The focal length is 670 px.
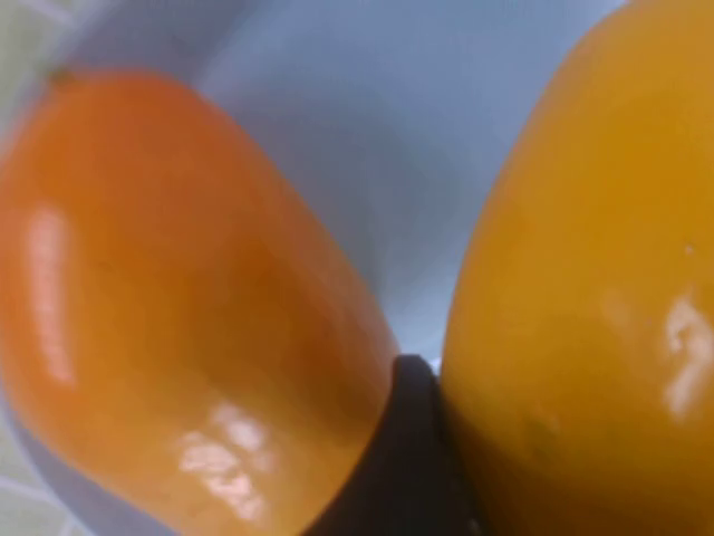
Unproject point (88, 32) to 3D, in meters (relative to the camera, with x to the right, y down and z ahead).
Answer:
(-0.052, -0.049, 0.137)

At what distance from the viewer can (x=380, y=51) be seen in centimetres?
14.3

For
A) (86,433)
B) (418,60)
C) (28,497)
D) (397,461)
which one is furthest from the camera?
(28,497)

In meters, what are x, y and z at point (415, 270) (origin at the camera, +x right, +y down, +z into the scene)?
(0.017, -0.001, 0.163)

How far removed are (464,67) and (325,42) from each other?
0.031 meters

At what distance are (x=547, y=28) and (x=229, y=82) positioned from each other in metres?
0.068

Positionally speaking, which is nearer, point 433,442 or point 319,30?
point 433,442

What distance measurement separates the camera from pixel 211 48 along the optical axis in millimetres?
140

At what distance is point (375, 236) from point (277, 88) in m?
0.040

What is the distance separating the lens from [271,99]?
0.146 meters

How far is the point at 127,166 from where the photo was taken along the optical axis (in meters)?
0.113

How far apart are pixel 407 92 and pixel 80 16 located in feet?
0.228

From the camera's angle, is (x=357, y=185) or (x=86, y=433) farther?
(x=357, y=185)

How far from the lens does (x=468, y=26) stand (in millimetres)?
141

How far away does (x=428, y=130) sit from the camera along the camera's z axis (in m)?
0.152

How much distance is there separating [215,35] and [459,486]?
0.104 m

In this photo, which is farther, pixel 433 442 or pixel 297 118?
pixel 297 118

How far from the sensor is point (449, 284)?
166mm

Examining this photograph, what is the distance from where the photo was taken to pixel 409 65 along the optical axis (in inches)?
5.72

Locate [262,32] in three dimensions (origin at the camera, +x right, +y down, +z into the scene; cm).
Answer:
(-1.7, -5.0, 13.8)

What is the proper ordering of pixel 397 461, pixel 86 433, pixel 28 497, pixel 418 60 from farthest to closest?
pixel 28 497, pixel 418 60, pixel 86 433, pixel 397 461

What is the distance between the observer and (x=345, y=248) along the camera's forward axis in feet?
0.523

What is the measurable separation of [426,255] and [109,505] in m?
0.103
